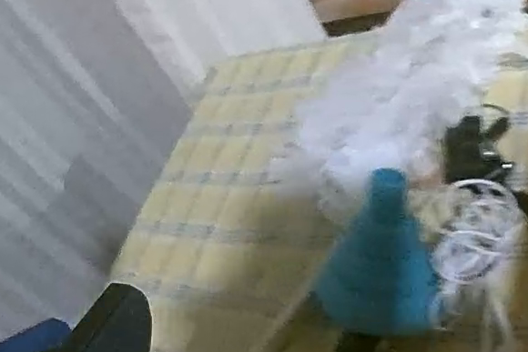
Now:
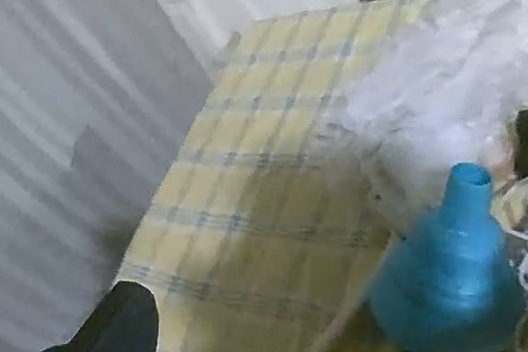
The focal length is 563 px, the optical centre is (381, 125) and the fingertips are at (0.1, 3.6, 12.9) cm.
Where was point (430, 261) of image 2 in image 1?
[364, 256]
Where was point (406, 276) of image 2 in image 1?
[346, 269]
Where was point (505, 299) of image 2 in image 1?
[424, 283]
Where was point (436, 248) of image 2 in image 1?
[369, 244]
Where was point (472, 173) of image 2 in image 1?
[391, 177]
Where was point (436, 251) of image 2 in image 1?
[369, 247]
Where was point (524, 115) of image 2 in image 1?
[451, 132]
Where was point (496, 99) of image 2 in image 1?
[421, 118]
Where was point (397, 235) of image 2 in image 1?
[340, 235]
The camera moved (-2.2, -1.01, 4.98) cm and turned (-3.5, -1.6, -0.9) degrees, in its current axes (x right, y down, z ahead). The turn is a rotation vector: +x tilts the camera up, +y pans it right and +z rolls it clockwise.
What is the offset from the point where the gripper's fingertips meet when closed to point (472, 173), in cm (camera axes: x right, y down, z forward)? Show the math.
Match in image 1: (391, 177)
Lens distortion: small
With the camera's turn undone = (391, 177) rotated by (3.5, 1.6, 0.9) degrees = (406, 143)
Disparity in x = 406 - 472 = -66 px
Pixels from centre = 406 - 381 = 25 px
Depth = (focal length × move right - pixels from centre × move ahead) / disparity = (563 × (-2.2) - 25 × 4.98) / (-66) = (-1238.6 - 124.5) / (-66) = -1363.1 / (-66) = 20.7 cm
Right of the camera = (x - centre x) × depth / focal length = (472 - 381) × 20.7 / 563 = 3.3 cm
Down from the camera = (y - centre y) × depth / focal length = (173 - 125) × 20.7 / 563 = 1.8 cm
From the fingertips = (right, down, depth) - fingertips = (3.3, 1.8, 20.7) - (0.1, 3.6, 12.9) = (3.2, -1.8, 7.8) cm
Between the fingers? no
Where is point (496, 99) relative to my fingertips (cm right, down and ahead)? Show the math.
Match in image 1: (421, 118)
Lens distortion: small
With the camera's turn undone = (421, 118) rotated by (3.5, 1.6, 0.9) degrees = (437, 84)
Disparity in x = 437 - 496 = -59 px
Pixels from centre = 437 - 381 = 56 px
Depth = (focal length × move right - pixels from centre × move ahead) / disparity = (563 × (-2.2) - 56 × 4.98) / (-59) = (-1238.6 - 278.88) / (-59) = -1517.48 / (-59) = 25.7 cm
Right of the camera = (x - centre x) × depth / focal length = (496 - 381) × 25.7 / 563 = 5.2 cm
Down from the camera = (y - centre y) × depth / focal length = (99 - 125) × 25.7 / 563 = -1.2 cm
From the fingertips = (right, down, depth) - fingertips = (5.2, -1.2, 25.7) - (0.1, 3.6, 12.9) = (5.1, -4.8, 12.8) cm
Between the fingers? no
